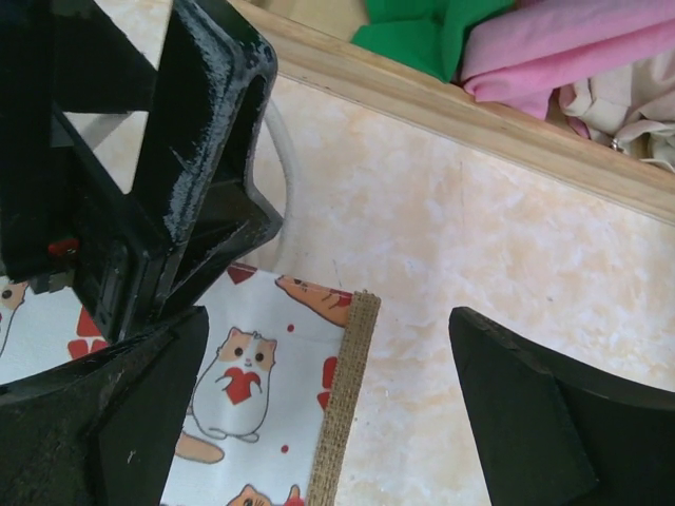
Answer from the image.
Camera-to-spot at (95, 475) range, in meters? Number only.
0.080
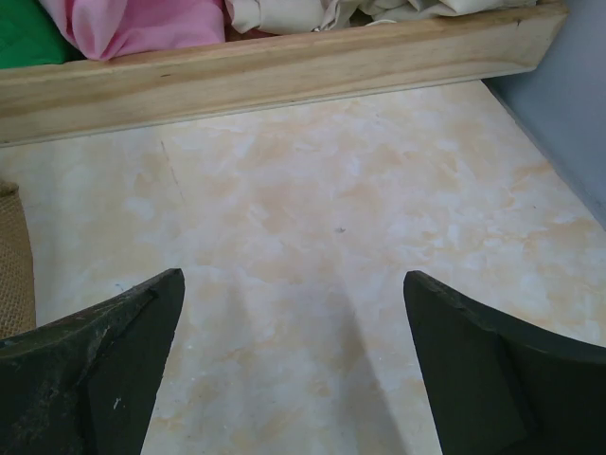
Camera-to-spot at (80, 269) range, in meters? Number only.
0.222
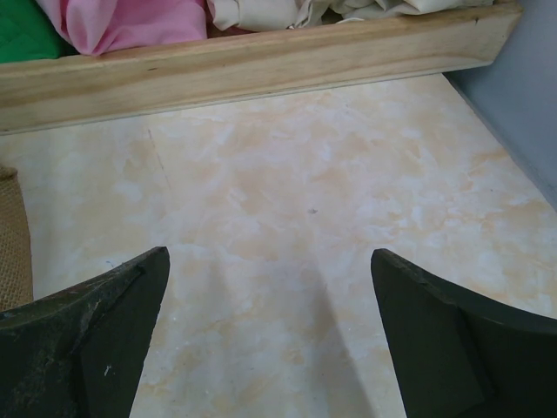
Camera-to-spot at (454, 91) range, in meters? Number only.
0.308
